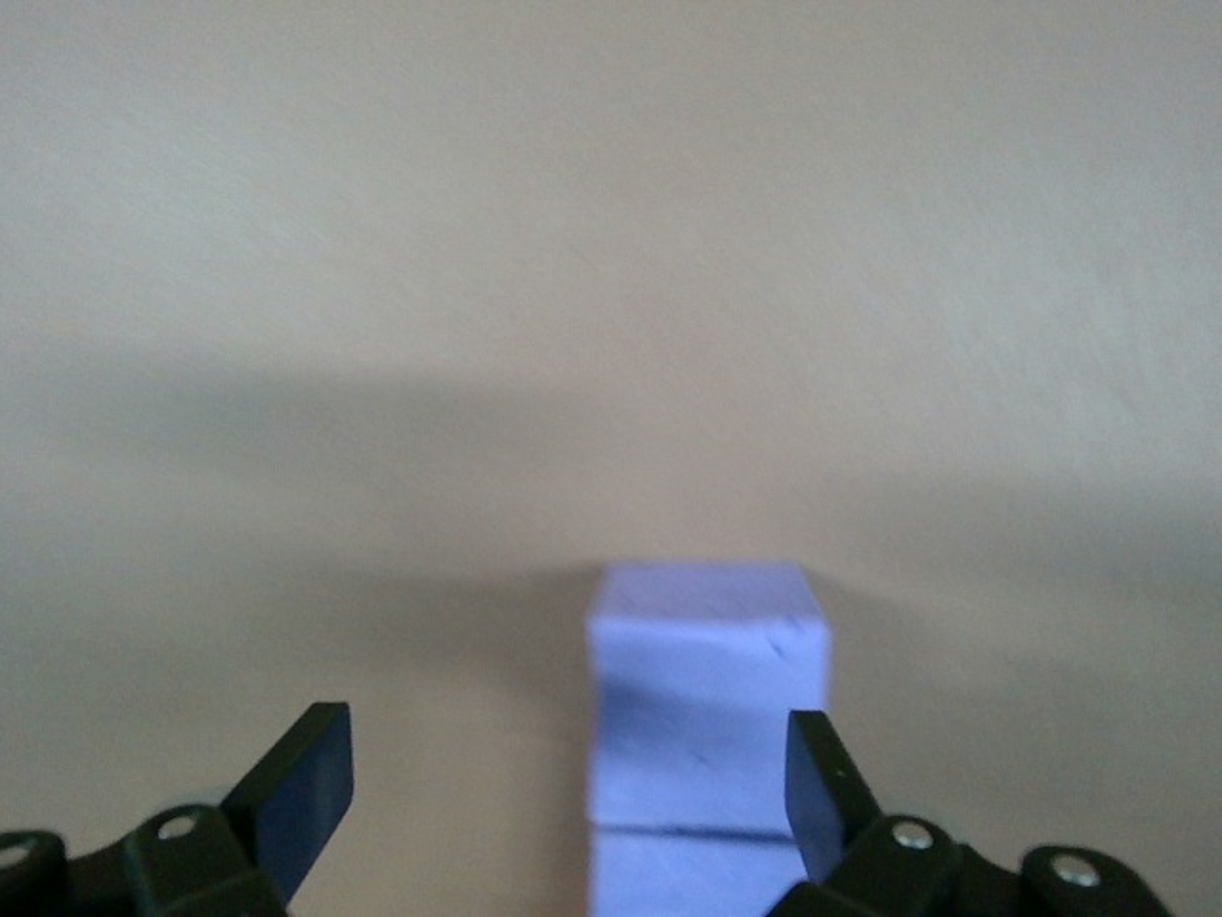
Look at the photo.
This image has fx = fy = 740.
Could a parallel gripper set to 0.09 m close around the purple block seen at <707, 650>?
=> Yes
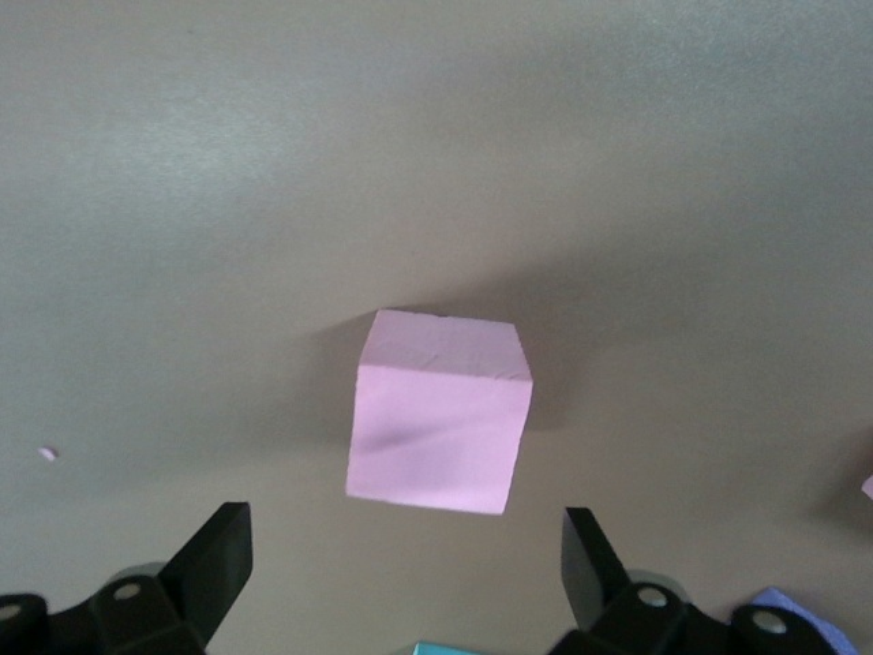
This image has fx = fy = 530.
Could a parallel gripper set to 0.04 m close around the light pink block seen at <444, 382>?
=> No
